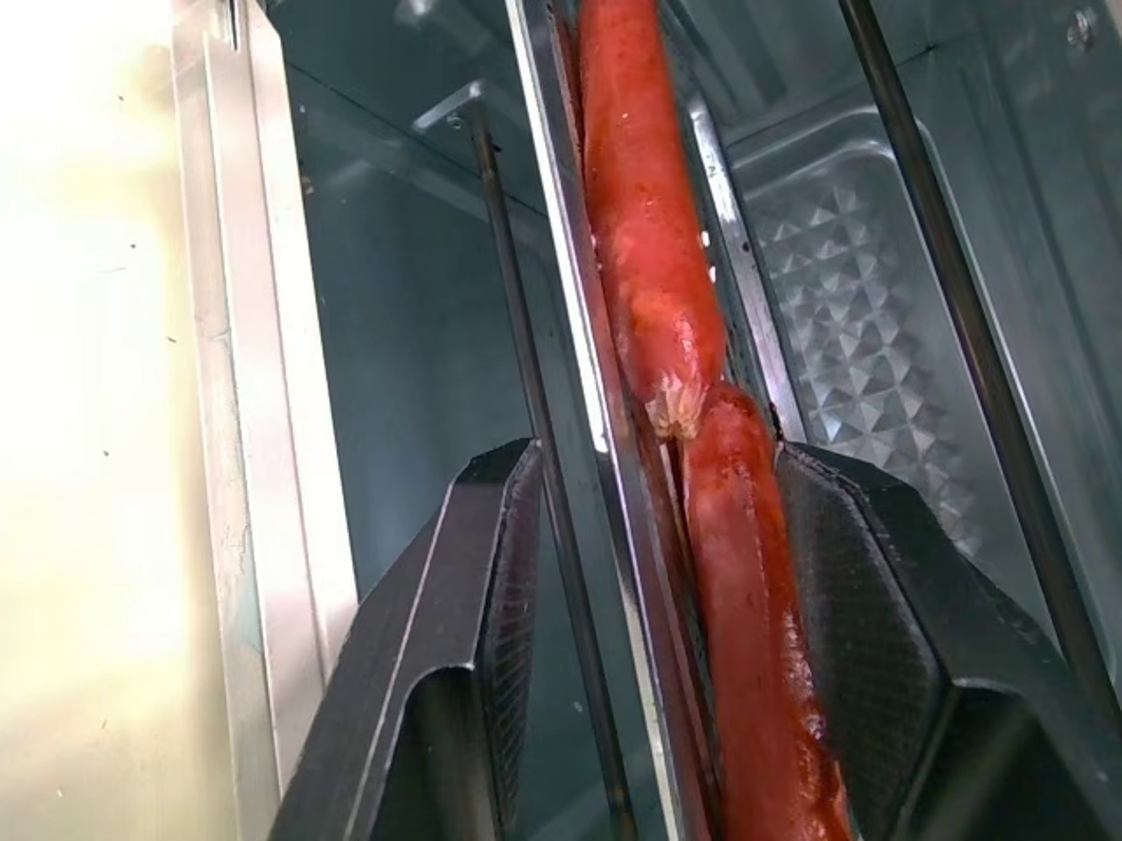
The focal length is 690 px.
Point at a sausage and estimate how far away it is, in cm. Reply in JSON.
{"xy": [668, 328], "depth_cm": 10.3}
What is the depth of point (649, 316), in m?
0.104
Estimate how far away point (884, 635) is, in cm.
6.4
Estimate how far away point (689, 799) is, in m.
0.085
